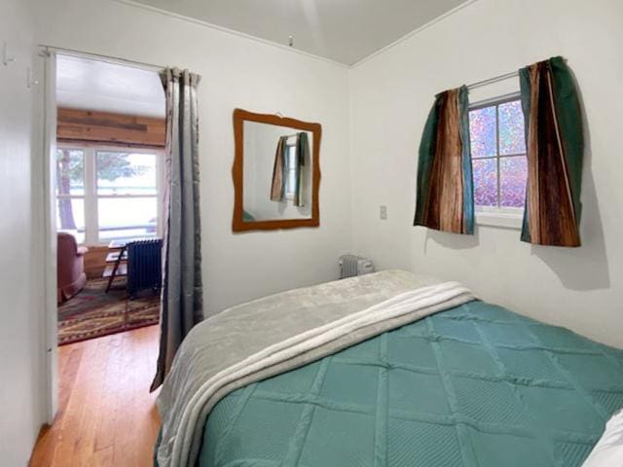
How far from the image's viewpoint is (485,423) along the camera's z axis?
818 mm

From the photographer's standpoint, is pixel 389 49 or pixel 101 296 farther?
pixel 101 296

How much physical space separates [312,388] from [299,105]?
2.22m

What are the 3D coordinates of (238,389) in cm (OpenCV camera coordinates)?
(-22, 46, 94)

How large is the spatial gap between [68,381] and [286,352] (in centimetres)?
203

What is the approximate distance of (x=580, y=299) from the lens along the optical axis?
1.52 m

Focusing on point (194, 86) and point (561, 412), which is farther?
point (194, 86)

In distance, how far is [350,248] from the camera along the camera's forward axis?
2.94 meters

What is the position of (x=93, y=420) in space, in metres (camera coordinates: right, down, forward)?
(-1.25, 1.07, 1.81)

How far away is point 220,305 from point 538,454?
6.44 ft

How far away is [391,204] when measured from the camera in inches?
99.3

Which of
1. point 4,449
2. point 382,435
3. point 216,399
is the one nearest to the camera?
point 382,435

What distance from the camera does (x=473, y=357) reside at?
114cm

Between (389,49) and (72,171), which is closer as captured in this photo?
(389,49)

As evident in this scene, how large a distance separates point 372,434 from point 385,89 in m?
2.42

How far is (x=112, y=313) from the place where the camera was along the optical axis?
3.48 m

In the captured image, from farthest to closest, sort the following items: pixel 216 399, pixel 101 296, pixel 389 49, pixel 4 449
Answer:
pixel 101 296
pixel 389 49
pixel 4 449
pixel 216 399

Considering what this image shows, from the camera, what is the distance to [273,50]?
242 centimetres

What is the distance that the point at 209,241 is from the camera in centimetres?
222

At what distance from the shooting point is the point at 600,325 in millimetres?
1468

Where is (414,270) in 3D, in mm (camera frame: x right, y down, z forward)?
(769, 281, 2371)

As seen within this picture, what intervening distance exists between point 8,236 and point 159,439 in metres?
1.00

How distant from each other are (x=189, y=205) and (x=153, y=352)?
4.67 feet
